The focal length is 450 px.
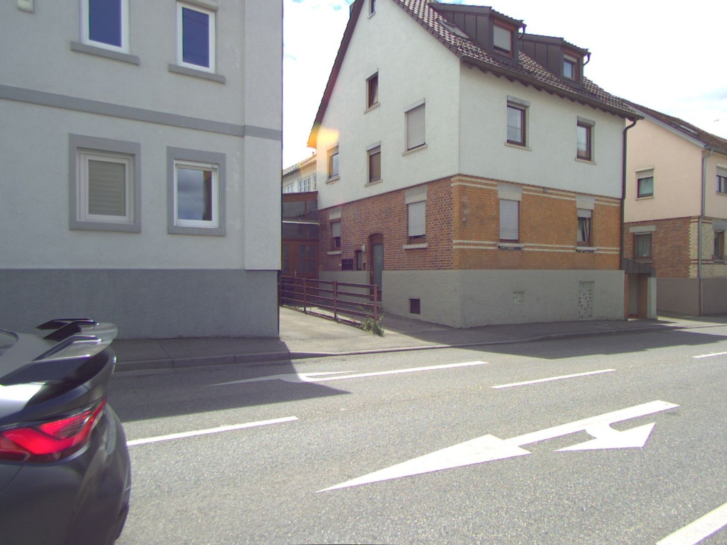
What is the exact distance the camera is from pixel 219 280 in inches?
364

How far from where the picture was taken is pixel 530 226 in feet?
49.3

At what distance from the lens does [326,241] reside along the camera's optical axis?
64.6 feet

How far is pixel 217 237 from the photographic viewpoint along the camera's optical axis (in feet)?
30.4

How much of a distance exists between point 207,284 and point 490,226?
28.5ft

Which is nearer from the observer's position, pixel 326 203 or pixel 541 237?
pixel 541 237

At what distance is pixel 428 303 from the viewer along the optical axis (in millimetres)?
14024

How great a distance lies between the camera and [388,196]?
1588cm

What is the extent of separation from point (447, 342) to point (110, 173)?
984 centimetres

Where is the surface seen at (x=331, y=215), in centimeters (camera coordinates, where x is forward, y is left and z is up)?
(1932, 138, 238)

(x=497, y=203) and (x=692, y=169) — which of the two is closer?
(x=497, y=203)

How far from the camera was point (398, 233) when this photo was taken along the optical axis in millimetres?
15373

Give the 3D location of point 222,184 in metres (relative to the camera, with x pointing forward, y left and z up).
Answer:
(9.33, 2.98, 1.79)

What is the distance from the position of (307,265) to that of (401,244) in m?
6.39

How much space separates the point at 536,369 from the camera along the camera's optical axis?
7558 mm

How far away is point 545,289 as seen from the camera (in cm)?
1530

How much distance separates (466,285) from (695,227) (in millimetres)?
15069

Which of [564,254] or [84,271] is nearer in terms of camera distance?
[84,271]

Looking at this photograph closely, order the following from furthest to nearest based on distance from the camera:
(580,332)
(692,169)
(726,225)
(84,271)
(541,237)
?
1. (726,225)
2. (692,169)
3. (541,237)
4. (580,332)
5. (84,271)

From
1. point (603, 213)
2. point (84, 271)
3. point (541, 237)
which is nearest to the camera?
point (84, 271)

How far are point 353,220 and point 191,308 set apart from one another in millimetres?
9705

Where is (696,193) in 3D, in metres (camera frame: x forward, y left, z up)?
(21.34, -15.37, 3.49)

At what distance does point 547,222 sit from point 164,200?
40.3 ft
